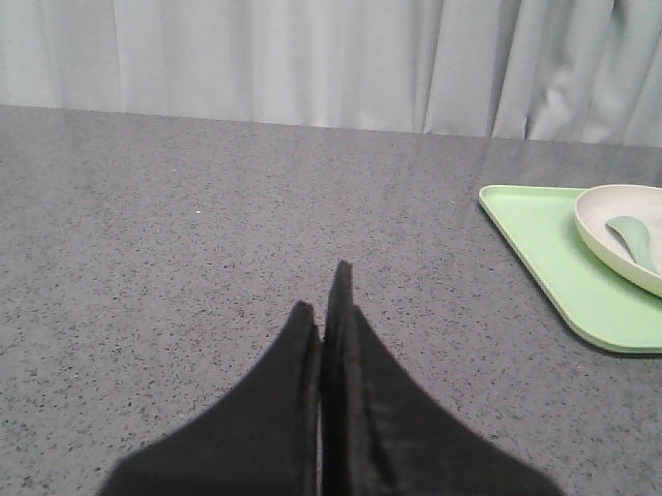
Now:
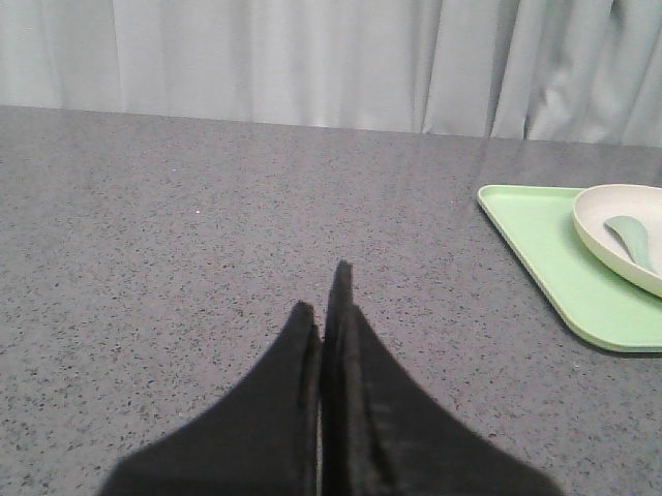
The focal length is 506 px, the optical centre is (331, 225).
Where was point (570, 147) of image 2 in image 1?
[571, 147]
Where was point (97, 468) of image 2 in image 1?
[97, 469]
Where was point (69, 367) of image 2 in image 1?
[69, 367]
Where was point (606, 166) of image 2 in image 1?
[607, 167]
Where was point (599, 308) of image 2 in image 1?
[601, 309]
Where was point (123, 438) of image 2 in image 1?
[124, 439]
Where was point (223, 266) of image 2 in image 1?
[224, 266]
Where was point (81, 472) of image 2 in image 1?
[81, 474]
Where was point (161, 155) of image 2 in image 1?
[162, 155]
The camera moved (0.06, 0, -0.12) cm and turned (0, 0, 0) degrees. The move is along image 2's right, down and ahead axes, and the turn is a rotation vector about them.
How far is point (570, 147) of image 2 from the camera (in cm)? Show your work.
Same point in image 1: (571, 147)
Lens distortion: small
Corrected for the turn = (571, 147) rotated by (0, 0, 0) degrees = (571, 147)
Disparity in x = 571 - 570 = 1 px, too small to triangulate
Estimated depth: about 79.5 cm
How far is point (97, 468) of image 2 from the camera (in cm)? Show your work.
Same point in image 1: (97, 469)
Lens distortion: small
Corrected for the turn = (97, 469) rotated by (0, 0, 0) degrees = (97, 469)
Disparity in y = 469 - 468 = 1 px, too small to triangulate
Estimated depth: about 27.0 cm
